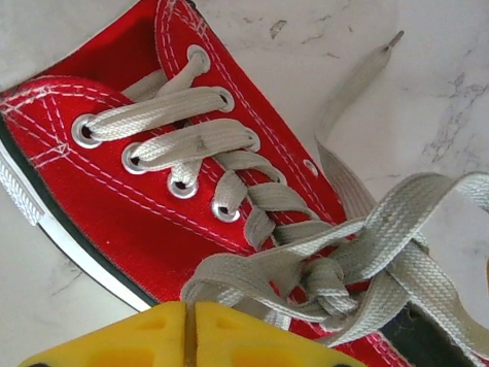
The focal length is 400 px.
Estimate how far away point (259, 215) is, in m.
0.111
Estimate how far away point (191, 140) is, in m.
0.117
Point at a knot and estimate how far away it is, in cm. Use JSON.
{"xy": [323, 275], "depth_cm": 10.0}
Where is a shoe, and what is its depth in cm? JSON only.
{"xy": [121, 127], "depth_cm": 11.6}
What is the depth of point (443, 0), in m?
0.255
